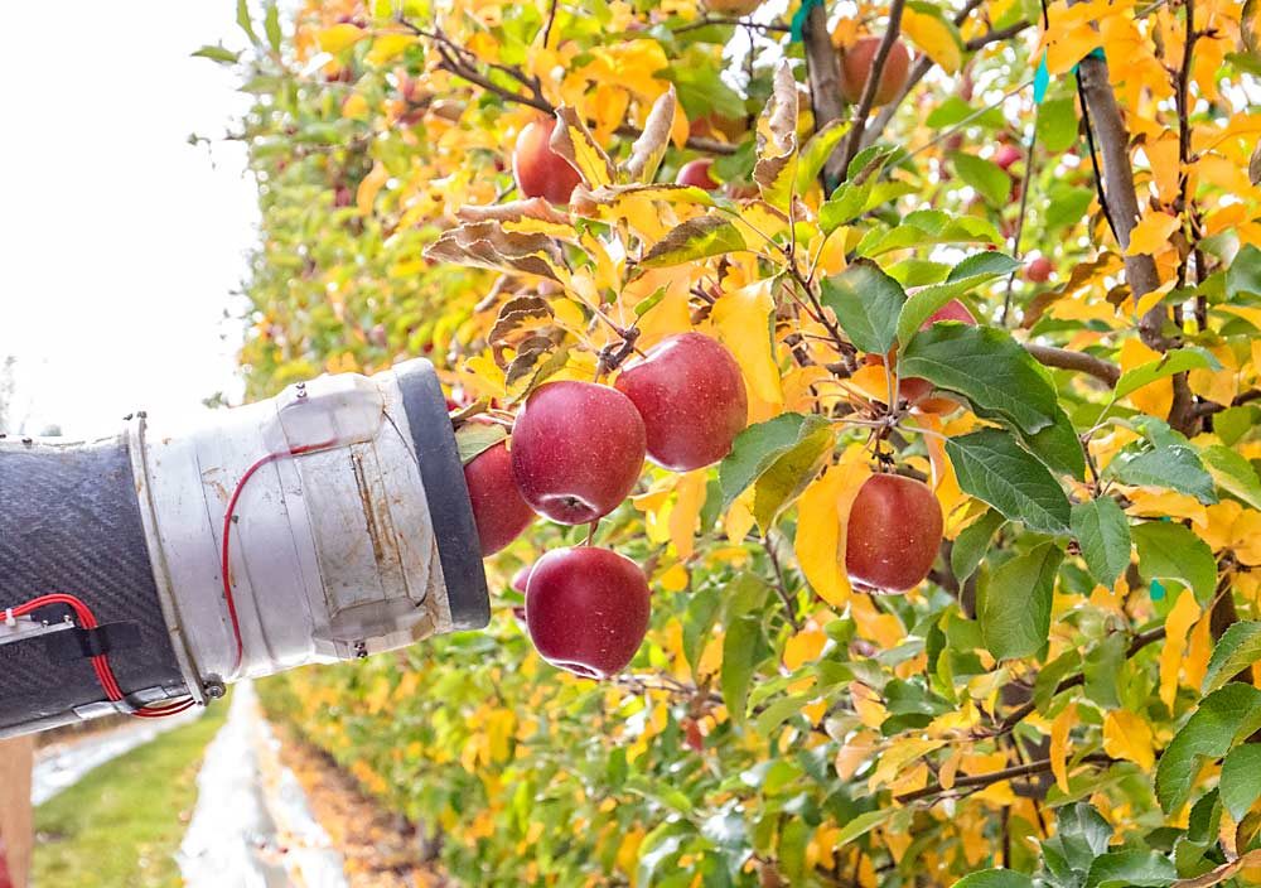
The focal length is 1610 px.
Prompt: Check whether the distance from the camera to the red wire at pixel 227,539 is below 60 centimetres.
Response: no

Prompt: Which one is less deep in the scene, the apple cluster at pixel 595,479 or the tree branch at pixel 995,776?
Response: the apple cluster

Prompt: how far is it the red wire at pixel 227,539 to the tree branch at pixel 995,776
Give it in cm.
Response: approx. 72.4 centimetres

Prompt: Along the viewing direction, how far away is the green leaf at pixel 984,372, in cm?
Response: approx. 85.7 centimetres

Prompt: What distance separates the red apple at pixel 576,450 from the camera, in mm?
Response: approx. 867 millimetres

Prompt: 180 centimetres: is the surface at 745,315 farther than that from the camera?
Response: no

